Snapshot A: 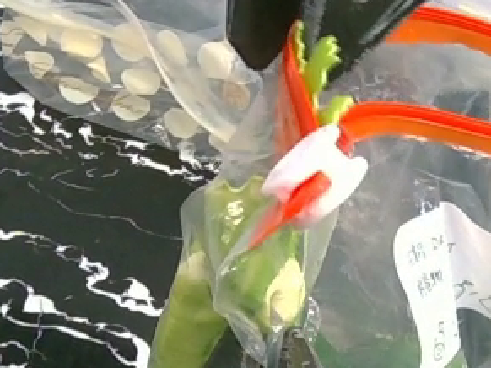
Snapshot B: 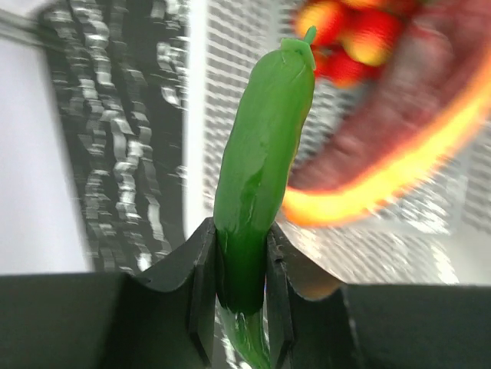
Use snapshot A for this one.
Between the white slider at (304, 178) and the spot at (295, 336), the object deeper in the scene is the spot at (295, 336).
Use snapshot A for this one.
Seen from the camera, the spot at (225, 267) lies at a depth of 126 millimeters.
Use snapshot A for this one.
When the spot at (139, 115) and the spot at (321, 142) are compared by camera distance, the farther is the spot at (139, 115).
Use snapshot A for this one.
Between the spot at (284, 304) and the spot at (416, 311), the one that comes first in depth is the spot at (284, 304).
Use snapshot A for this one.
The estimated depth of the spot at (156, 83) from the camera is 514 millimeters.
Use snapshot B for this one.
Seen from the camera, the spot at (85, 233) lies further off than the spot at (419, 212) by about 184 millimeters.
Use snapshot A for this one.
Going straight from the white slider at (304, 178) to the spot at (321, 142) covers 6 millimeters.
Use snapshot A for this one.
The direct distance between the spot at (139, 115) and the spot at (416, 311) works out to 354 millimeters.
